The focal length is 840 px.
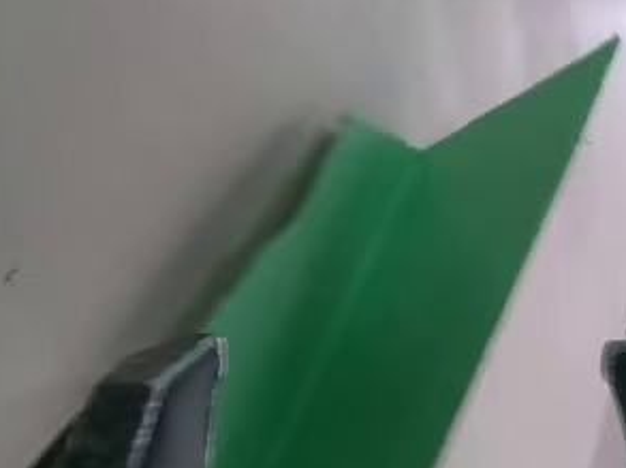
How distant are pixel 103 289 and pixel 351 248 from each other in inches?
2.70

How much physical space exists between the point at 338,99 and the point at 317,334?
57mm

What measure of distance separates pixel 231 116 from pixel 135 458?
0.326 feet

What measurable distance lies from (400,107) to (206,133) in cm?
8.2

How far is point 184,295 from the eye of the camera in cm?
14.7

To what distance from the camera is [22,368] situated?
0.118 metres

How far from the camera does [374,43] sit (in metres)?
0.213

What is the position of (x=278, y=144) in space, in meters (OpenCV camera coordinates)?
(-0.007, -0.018, 0.175)

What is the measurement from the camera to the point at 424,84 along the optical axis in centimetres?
23.6

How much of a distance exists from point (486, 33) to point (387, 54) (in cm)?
7.3

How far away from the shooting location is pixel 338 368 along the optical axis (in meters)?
0.173

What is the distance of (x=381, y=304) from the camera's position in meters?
0.179

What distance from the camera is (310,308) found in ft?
0.571

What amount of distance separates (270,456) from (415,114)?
10.8 cm

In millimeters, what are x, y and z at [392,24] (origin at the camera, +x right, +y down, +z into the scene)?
(21, -55, 221)

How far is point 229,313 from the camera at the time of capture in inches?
6.04

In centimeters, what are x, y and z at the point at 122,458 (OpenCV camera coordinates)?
(-1.6, 1.9, 7.1)

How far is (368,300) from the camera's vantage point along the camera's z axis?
0.183 meters
